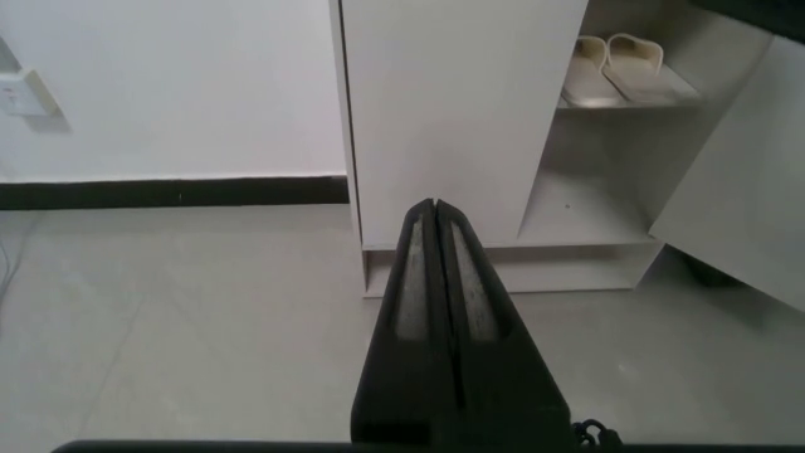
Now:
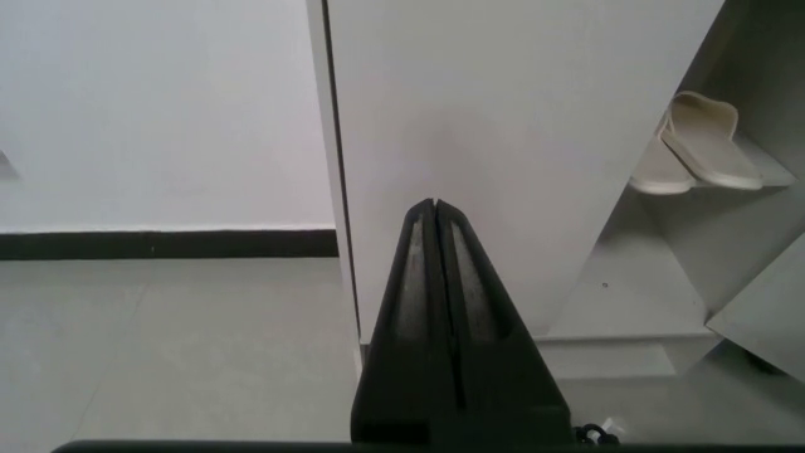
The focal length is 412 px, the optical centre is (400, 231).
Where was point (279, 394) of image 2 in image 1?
[297, 306]
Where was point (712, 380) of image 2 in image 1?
[661, 290]
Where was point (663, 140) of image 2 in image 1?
[603, 73]
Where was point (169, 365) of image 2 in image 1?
[201, 286]
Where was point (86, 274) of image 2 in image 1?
[123, 219]
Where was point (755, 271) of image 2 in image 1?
[681, 179]
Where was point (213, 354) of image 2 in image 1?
[238, 277]
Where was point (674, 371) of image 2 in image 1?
[628, 283]
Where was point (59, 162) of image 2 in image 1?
[106, 115]
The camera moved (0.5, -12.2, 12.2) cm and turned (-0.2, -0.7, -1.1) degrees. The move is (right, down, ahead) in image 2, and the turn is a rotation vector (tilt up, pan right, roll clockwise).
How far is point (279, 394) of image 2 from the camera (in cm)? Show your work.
In image 1: (297, 306)
Lens distortion: small
With the camera's turn undone = (297, 306) rotated by (0.2, 0.7, 1.1) degrees = (301, 302)
Parallax in y = 302 - 394 = -92 px
Pixels from centre = 302 - 231 = 71 px
Depth = (focal length · move down - pixels from centre · move ahead) / parallax = (412 · (-12.2) - 71 · 12.2) / (-92) = (-5026.4 - 866.2) / (-92) = -5892.6 / (-92) = 64.0 cm
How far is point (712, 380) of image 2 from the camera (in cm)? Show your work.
In image 1: (661, 290)
Lens distortion: small
With the camera's turn undone = (661, 290) rotated by (0.2, 0.7, 1.1) degrees = (667, 294)
Parallax in y = 294 - 380 = -86 px
Pixels from centre = 294 - 231 = 63 px
Depth = (focal length · move down - pixels from centre · move ahead) / parallax = (412 · (-12.2) - 63 · 12.2) / (-86) = (-5026.4 - 768.6) / (-86) = -5795 / (-86) = 67.4 cm
